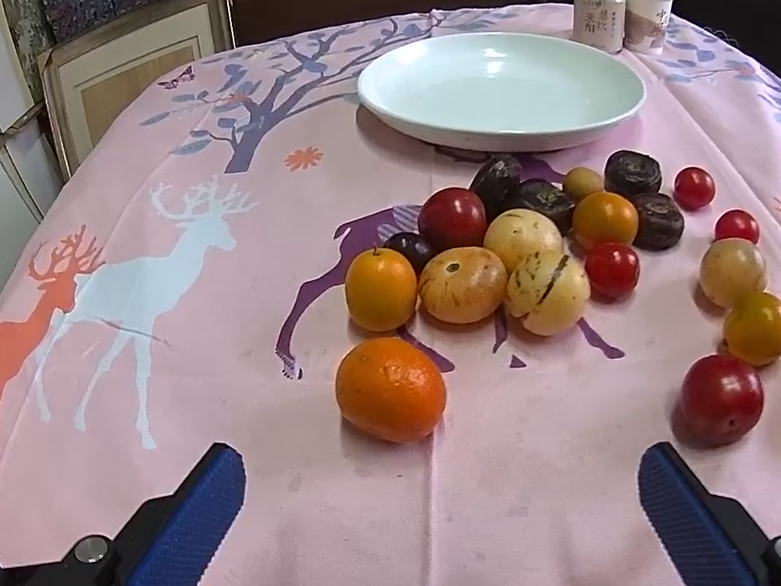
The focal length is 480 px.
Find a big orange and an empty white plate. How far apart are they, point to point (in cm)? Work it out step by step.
Big orange: at (390, 389), depth: about 18.2 cm
Empty white plate: at (501, 91), depth: about 42.3 cm
Gap in the image plane: about 25.5 cm
Depth gap = 42.3 - 18.2 = 24.1 cm
Total distance = sqrt(gap in the image plane^2 + depth gap^2) = sqrt(25.5^2 + 24.1^2) = 35.1 cm
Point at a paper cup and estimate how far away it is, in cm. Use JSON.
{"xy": [647, 19], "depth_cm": 47.7}
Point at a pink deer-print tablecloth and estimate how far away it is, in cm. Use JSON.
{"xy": [447, 581], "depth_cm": 16.2}
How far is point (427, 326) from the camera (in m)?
0.248
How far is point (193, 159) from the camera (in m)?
0.390
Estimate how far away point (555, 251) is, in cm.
24.6
